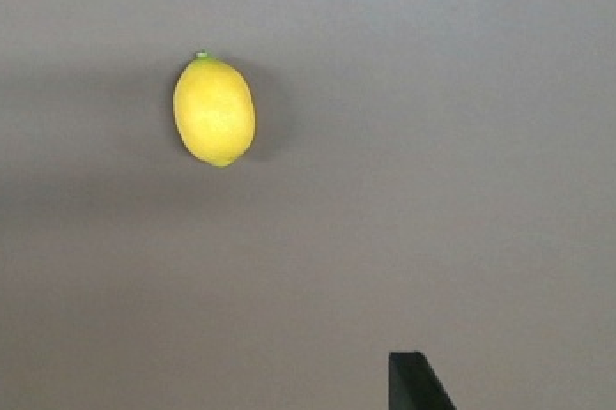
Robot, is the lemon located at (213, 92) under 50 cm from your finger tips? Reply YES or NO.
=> YES
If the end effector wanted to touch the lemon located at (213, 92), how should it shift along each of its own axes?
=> 0.2 cm left, then 3.3 cm up, then 37.3 cm forward
